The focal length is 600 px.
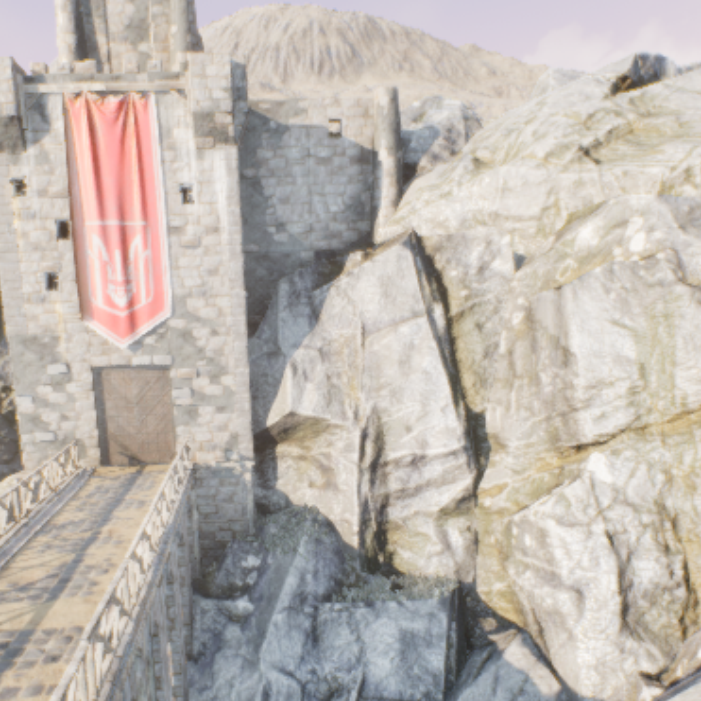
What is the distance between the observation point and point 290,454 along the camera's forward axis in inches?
953

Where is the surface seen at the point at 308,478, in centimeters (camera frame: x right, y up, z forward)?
(-170, -514, 2344)

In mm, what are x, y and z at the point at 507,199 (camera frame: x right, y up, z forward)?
(5661, 5428, 24061)

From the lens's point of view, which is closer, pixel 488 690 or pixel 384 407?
pixel 488 690

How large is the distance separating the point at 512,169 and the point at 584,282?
6.12 metres

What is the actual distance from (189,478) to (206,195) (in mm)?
10513

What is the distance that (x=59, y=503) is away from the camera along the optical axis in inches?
710

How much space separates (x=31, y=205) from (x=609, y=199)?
19.9m

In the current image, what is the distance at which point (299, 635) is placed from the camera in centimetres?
1940

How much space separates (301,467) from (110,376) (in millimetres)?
8306

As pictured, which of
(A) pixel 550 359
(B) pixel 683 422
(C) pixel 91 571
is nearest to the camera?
(C) pixel 91 571

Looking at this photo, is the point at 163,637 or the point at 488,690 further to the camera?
the point at 488,690

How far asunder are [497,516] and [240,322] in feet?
38.4

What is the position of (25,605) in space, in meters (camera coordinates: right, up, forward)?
(-6.69, -5.23, 11.28)

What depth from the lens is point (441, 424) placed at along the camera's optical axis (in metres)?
22.0

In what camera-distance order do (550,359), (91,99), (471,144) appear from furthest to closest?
(471,144)
(91,99)
(550,359)

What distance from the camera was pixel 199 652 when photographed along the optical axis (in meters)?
20.2

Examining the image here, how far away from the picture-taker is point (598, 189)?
73.9ft

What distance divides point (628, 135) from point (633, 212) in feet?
18.4

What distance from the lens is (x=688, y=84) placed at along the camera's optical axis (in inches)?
996

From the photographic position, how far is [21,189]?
21827 millimetres

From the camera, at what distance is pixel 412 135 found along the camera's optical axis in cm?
2857

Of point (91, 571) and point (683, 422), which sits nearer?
point (91, 571)
